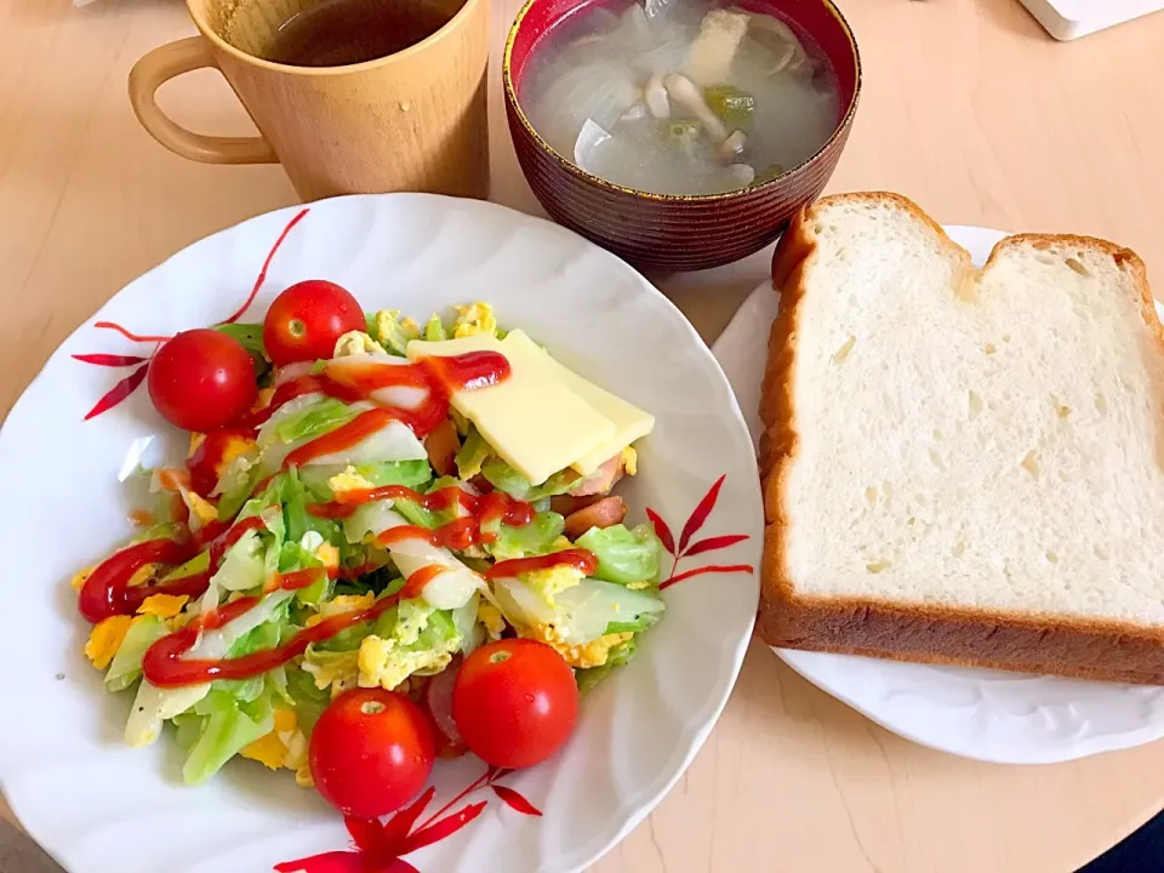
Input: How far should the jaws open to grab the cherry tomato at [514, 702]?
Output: 1.3 inches
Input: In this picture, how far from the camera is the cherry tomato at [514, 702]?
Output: 15.2 inches
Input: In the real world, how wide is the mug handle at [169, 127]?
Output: 1.1 inches
